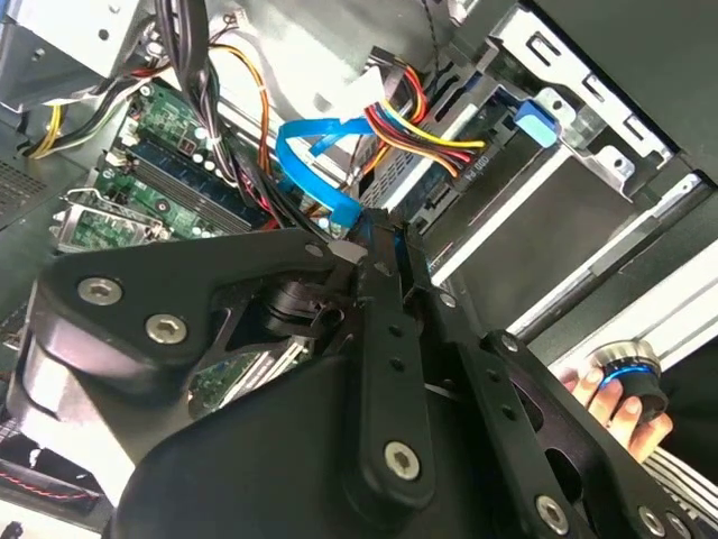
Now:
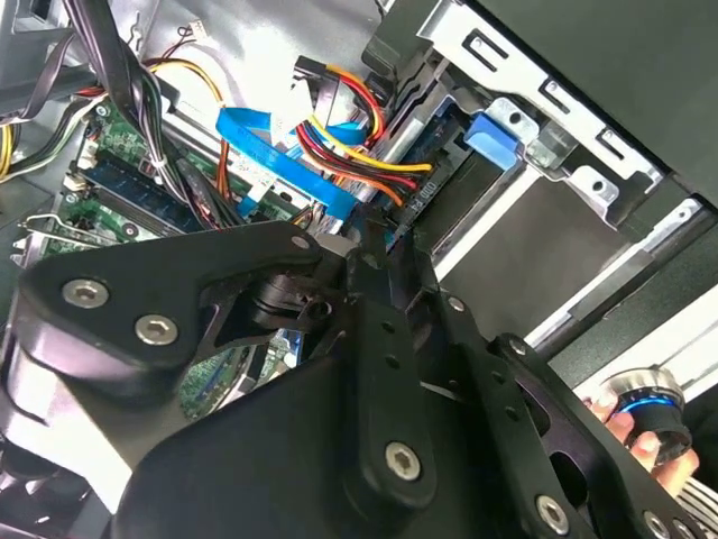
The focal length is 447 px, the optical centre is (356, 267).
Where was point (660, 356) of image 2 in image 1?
[641, 329]
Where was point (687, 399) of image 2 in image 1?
[663, 368]
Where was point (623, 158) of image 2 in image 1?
[642, 140]
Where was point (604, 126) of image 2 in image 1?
[630, 113]
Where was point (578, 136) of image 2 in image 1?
[608, 120]
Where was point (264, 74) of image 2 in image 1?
[299, 62]
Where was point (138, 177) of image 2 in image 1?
[176, 155]
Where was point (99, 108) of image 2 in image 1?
[143, 88]
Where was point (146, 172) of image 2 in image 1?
[185, 150]
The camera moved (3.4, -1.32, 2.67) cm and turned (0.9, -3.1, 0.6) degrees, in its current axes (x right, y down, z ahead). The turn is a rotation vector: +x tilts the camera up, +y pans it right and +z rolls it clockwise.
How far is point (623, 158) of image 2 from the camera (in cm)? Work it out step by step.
In image 1: (642, 140)
Lens distortion: small
Without the rotation = (642, 140) rotated by (-0.9, 3.1, -0.6) degrees = (675, 140)
Disparity in x = 675 - 623 = 52 px
Pixels from centre = 675 - 356 = 319 px
Depth = (focal length · move right - pixels from centre · move ahead) / disparity = (447 · 3.4 - 319 · 2.67) / 52 = (1519.8 - 851.73) / 52 = 668.07 / 52 = 12.8 cm
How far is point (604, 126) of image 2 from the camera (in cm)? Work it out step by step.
In image 1: (630, 113)
Lens distortion: small
Without the rotation = (630, 113) rotated by (-0.9, 3.1, -0.6) degrees = (661, 112)
Disparity in x = 661 - 604 = 57 px
Pixels from centre = 661 - 356 = 305 px
Depth = (focal length · move right - pixels from centre · move ahead) / disparity = (447 · 3.4 - 305 · 2.67) / 57 = (1519.8 - 814.35) / 57 = 705.45 / 57 = 12.4 cm
